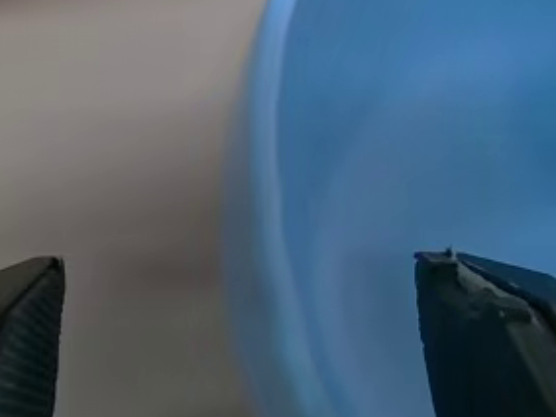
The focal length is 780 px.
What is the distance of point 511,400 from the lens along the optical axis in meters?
0.077

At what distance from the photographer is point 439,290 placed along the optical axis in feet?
0.318

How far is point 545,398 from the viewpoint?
7.1 centimetres

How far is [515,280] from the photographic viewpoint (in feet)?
0.287

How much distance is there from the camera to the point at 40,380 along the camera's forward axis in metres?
0.087

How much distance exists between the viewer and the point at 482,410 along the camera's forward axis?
8.4 centimetres

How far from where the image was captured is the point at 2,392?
0.071 metres

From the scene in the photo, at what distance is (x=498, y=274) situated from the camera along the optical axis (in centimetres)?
9.0
